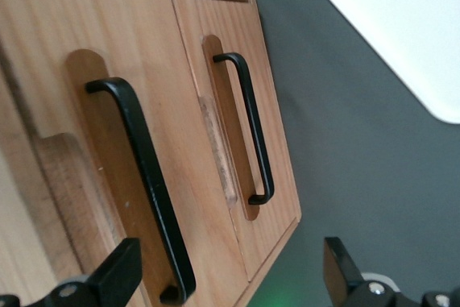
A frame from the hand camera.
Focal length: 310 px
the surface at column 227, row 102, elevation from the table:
4.9 inches
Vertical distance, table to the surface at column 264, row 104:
1.6 inches
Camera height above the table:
15.7 inches
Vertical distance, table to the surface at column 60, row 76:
11.5 inches
